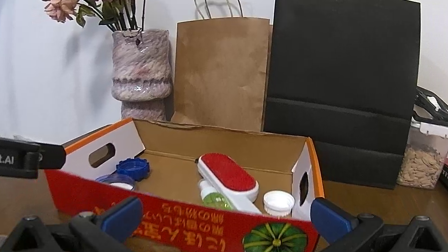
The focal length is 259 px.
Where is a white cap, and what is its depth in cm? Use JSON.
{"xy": [279, 203], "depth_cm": 32.1}
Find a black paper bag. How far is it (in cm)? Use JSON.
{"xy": [341, 85], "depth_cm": 37.6}
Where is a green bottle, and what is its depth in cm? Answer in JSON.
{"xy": [215, 198], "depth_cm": 30.0}
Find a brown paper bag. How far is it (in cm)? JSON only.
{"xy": [221, 75], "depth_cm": 47.6}
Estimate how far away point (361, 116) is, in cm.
37.6
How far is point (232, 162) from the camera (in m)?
0.393
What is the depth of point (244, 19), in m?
0.442
